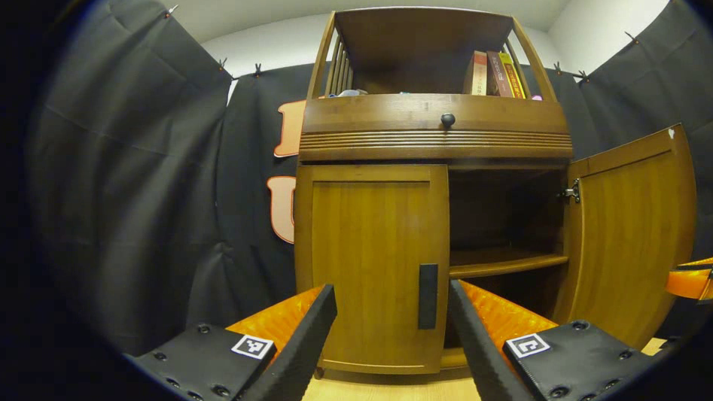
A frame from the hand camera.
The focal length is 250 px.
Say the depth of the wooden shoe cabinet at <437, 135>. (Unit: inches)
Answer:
16.4 inches
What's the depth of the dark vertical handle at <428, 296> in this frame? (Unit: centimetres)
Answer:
37.0 centimetres
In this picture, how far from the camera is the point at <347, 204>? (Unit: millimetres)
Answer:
442 millimetres
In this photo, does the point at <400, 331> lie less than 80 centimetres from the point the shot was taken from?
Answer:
yes
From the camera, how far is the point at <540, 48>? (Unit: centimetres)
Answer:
144.7 centimetres
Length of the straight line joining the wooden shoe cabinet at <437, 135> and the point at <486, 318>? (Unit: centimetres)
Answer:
39.3 centimetres
